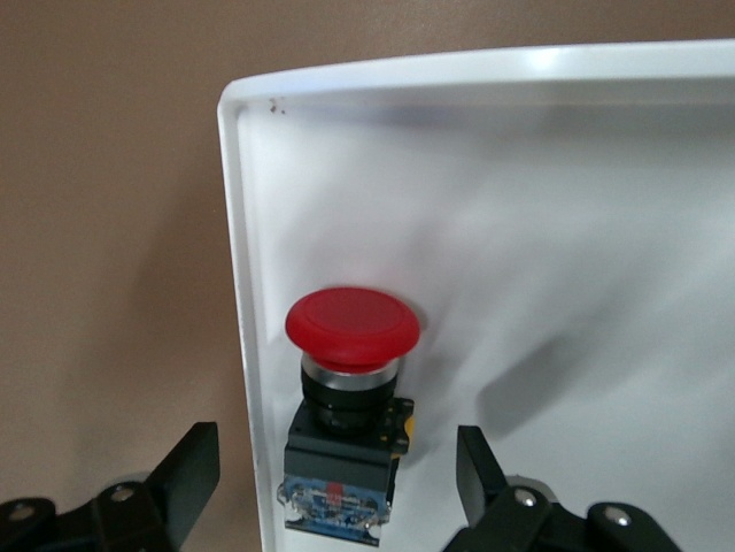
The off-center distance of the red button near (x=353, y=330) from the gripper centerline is 4 mm to the right.
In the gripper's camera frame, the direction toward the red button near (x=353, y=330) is up.
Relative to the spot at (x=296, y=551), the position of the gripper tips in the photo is higher.
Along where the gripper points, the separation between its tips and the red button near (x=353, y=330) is 9 mm.
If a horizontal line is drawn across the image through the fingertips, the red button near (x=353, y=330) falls above it.
